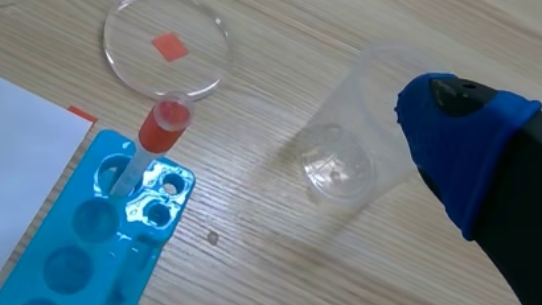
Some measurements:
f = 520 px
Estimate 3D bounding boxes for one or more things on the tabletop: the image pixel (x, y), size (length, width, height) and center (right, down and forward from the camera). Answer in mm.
- clear plastic cup: [353, 149], [67, 52, 89], [50, -16, 313] mm

